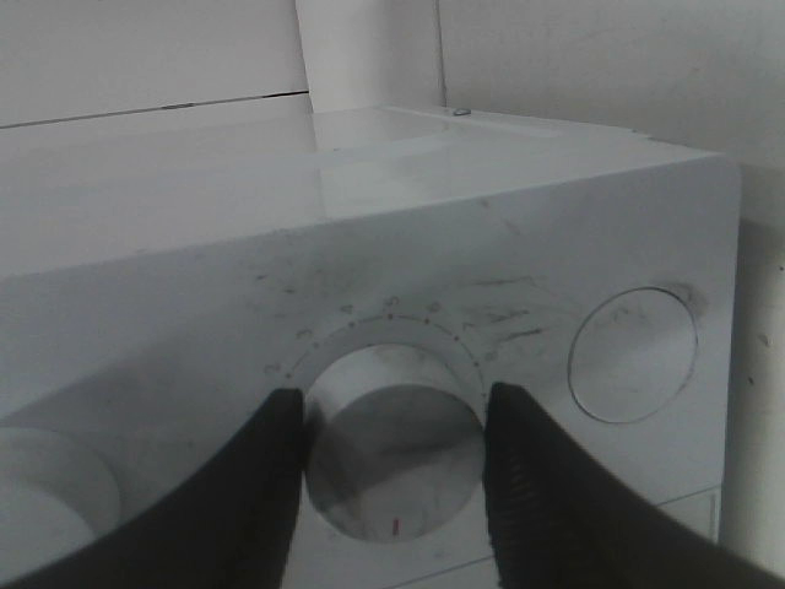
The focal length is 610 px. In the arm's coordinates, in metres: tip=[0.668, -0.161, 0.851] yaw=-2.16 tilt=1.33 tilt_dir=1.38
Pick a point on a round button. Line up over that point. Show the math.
Round button: at (634, 356)
Where the gripper would land: (393, 430)
Offset right in the image ≈ -0.011 m, after correcting for the viewing angle (in raw pixels, the point is right of the landing spot)
Offset up in the image ≈ -0.011 m, after correcting for the viewing angle (in raw pixels, the point is above the landing spot)
Image right, in the arm's axes = (cos(yaw), sin(yaw)) = (cos(-2.16), sin(-2.16)) = (-0.556, -0.831)
Image up, in the arm's axes = (-sin(yaw), cos(yaw)) = (0.831, -0.556)
Move = offset right × image right + offset up × image up = -0.011 × (-0.556, -0.831) + (-0.011) × (0.831, -0.556) = (-0.003, 0.015) m
New position = tip + move = (0.668, -0.161) + (-0.003, 0.015) = (0.665, -0.146) m
Distance to move = √((-0.003)² + 0.015²) = 0.015 m
Lined up already (within 0.02 m)? 0.015 < 0.02, so yes
